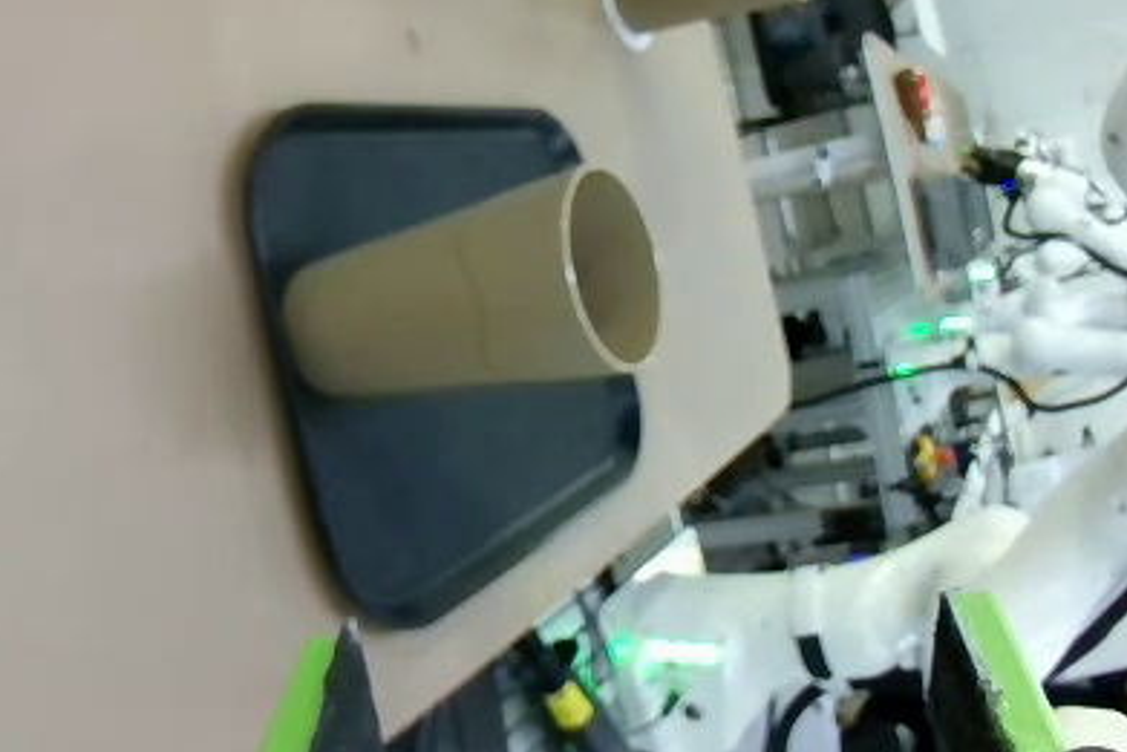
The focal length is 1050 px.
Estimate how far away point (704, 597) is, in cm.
98.3
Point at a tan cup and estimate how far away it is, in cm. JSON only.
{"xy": [528, 283], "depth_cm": 39.2}
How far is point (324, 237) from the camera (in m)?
0.507
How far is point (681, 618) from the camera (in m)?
0.974
